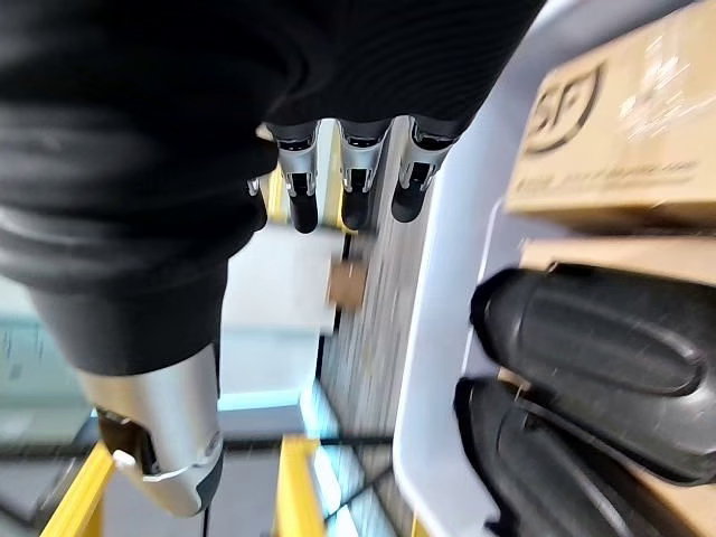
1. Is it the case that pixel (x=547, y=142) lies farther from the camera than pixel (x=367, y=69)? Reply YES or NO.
YES
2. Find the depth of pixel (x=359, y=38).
about 61 mm
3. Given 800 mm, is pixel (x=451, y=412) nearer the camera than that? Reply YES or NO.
YES
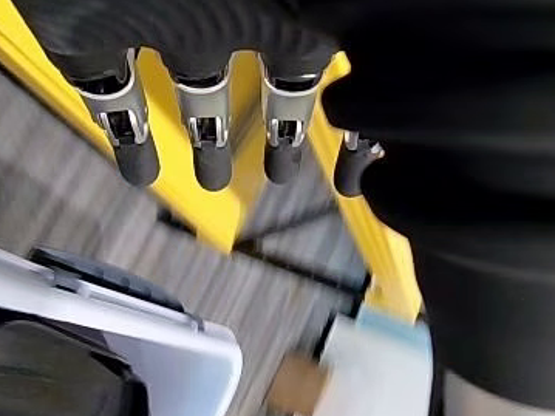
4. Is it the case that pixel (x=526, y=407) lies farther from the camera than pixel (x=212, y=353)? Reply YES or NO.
NO
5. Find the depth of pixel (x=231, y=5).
about 78 mm
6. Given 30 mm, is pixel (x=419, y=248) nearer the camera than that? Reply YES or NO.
NO
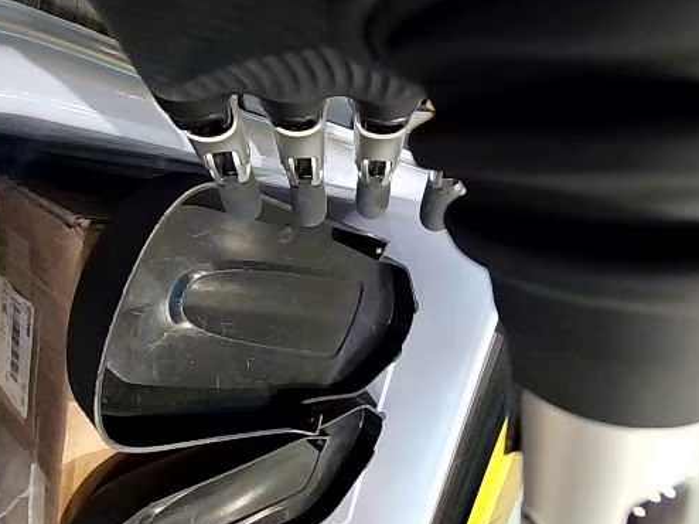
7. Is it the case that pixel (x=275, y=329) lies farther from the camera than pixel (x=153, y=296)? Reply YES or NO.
YES
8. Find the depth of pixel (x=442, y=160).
about 66 mm
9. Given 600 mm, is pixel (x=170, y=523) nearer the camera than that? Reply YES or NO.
YES
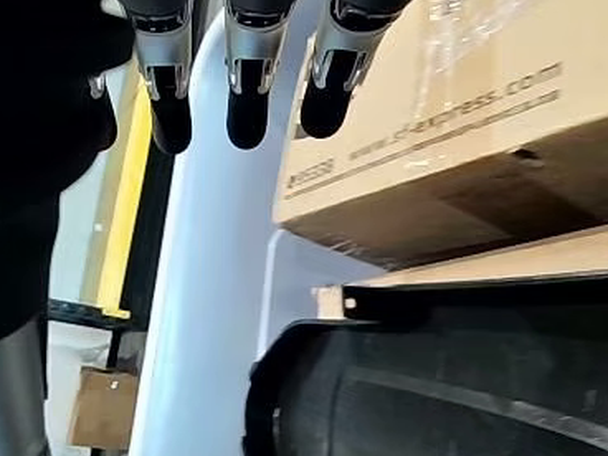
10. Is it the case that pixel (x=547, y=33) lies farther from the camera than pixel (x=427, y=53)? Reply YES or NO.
NO
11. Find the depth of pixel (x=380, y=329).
about 250 mm
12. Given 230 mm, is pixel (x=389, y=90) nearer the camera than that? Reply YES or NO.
NO
